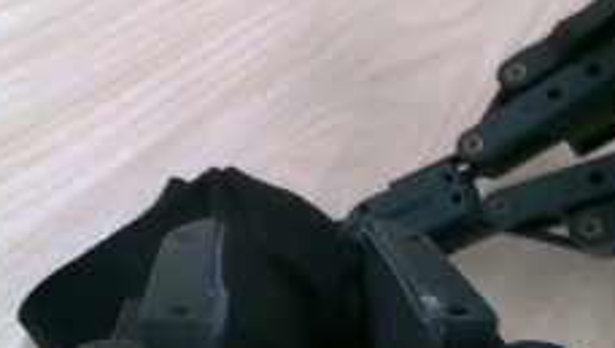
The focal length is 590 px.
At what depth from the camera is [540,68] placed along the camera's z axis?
0.564ft

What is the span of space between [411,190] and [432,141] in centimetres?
6.8

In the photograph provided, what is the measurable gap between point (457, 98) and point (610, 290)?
95mm

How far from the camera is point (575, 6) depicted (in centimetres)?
32.6

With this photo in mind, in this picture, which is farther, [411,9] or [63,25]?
[411,9]

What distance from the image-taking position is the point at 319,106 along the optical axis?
230 mm

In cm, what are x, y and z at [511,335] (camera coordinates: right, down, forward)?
(6.8, 5.5, 20.2)

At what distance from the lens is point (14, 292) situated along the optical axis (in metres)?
0.155

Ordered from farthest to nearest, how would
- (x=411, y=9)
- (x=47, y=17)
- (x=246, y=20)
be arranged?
(x=411, y=9) → (x=246, y=20) → (x=47, y=17)

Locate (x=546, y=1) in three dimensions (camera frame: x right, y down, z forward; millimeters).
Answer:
(118, -86, 321)

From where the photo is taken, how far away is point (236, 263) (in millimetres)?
128

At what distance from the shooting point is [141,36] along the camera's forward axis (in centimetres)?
22.0

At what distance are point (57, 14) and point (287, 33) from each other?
0.294ft

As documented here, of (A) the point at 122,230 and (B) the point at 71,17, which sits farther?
(B) the point at 71,17

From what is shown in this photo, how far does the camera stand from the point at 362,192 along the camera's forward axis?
8.43 inches

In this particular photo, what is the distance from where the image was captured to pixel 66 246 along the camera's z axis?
16.7 centimetres

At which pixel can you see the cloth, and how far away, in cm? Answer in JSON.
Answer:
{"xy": [95, 300], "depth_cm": 14.9}
